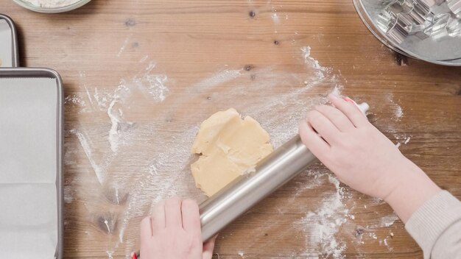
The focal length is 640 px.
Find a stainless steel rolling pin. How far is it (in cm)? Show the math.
Pixel: (257, 184)
Opposite edges: (202, 225), (366, 103)
Span in the image = √((366 − 202)² + (225 − 103)²) = 204 px
Real span ≈ 24.1 cm
Depth = focal length × real span / span in the image = 640 × 24.1 / 204 = 75.6 cm
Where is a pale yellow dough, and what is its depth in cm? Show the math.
Pixel: (227, 149)
Opposite edges: (196, 185), (254, 120)
Span in the image = √((254 − 196)² + (185 − 120)²) = 87 px
Real span ≈ 10.9 cm
Depth = focal length × real span / span in the image = 640 × 10.9 / 87 = 80.2 cm
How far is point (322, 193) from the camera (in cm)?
81.8
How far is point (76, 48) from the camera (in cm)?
82.3
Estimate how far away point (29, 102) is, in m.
0.79
